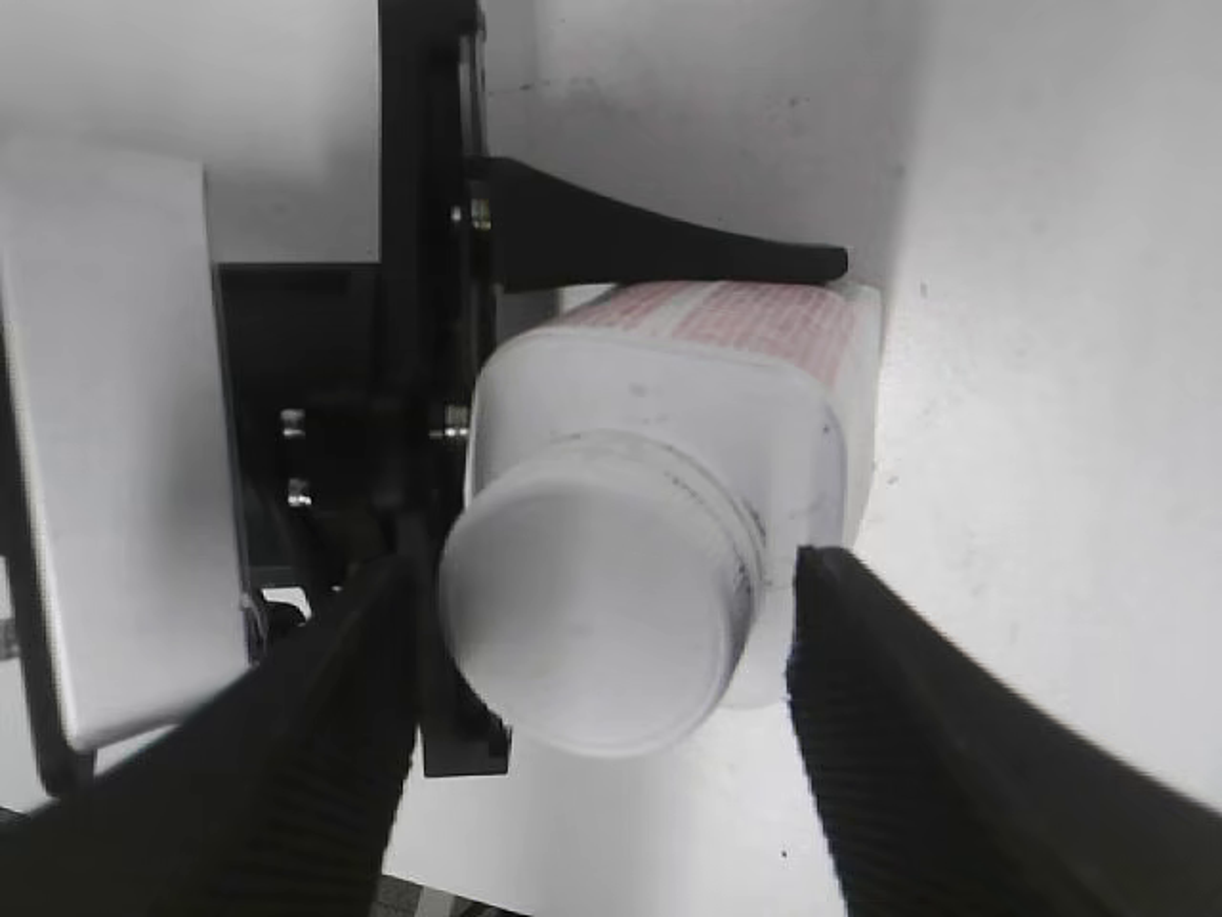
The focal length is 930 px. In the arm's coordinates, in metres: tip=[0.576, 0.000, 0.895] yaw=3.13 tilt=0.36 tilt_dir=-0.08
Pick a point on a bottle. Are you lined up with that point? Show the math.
Bottle: at (673, 438)
Going straight down, the gripper lands at: (607, 620)
Gap right in the image ≈ 0.005 m
Gap up in the image ≈ 0.023 m
Image right, in the arm's axes = (cos(yaw), sin(yaw)) = (cos(3.13), sin(3.13)) = (-1.000, 0.012)
Image up, in the arm's axes = (-sin(yaw), cos(yaw)) = (-0.012, -1.000)
Move = gap right · image right + gap up · image up = 0.005 · (-1.000, 0.012) + 0.023 · (-0.012, -1.000) = (-0.005, -0.023) m
New position = tip + move = (0.576, 0.000) + (-0.005, -0.023) = (0.571, -0.023) m
Length of the move = √((-0.005)² + (-0.023)²) = 0.024 m
Lined up (within 0.02 m)? 0.024 ≥ 0.02, so no
